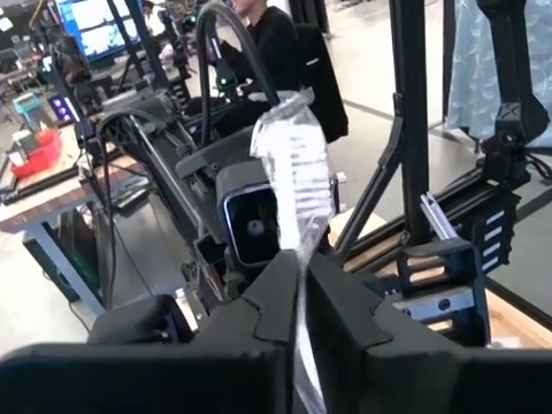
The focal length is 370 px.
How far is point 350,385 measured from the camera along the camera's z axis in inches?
2.61

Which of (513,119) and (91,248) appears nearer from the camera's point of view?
(513,119)

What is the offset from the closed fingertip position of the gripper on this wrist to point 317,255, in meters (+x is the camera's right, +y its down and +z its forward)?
(0.005, -0.007, -0.007)

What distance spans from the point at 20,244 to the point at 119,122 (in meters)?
2.99

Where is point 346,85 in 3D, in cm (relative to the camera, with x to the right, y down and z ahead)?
(71.0, -122.5, 378.4)

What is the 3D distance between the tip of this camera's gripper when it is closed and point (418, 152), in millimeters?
531

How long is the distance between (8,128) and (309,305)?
5988 mm

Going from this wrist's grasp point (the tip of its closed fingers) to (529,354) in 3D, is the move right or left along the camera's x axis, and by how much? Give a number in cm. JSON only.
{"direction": "right", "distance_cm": 1.7}

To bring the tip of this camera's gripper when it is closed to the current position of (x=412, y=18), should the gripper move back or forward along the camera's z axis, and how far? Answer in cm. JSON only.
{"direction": "forward", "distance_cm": 36.9}

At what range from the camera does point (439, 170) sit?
7.994 feet

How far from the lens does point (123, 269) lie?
2.07 meters

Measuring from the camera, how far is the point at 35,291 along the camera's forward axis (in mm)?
2240

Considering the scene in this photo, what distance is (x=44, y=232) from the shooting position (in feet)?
4.52

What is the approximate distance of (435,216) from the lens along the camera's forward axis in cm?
63.1

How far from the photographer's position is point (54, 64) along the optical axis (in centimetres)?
129.6

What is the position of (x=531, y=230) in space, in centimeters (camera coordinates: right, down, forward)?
(126.2, 11.7, 185.6)

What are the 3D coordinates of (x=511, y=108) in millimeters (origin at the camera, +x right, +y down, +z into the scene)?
(424, -177, 679)

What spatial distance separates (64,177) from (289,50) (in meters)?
1.32

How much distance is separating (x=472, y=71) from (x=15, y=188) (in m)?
2.48

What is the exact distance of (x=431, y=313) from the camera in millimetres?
192

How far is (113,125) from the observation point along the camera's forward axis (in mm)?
407

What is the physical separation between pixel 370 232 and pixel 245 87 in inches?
45.60

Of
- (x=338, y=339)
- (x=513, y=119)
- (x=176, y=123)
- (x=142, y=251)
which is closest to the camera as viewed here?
(x=338, y=339)

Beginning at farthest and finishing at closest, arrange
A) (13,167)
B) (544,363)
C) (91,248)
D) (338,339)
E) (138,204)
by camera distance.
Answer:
(138,204), (91,248), (13,167), (338,339), (544,363)

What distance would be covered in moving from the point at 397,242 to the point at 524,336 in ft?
0.78

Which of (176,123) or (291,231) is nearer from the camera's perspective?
(291,231)

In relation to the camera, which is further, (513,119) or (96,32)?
(96,32)
